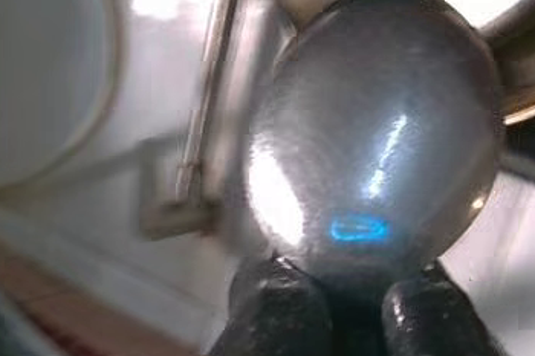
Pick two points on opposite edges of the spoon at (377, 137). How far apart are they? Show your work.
True size ≈ 3.6 cm
Edges: (265, 92), (490, 184)
Size in pixels = sqrt((490 - 265)^2 + (184 - 92)^2) = 243 px
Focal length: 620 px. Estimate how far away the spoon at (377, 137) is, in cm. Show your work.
Depth = focal length * true size / size in pixels = 620 * 3.6 / 243 = 9.2 cm
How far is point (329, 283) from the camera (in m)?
0.085
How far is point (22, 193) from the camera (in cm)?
55.4
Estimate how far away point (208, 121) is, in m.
0.429
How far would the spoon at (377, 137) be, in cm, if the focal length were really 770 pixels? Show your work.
Depth = focal length * true size / size in pixels = 770 * 3.6 / 243 = 11.4 cm
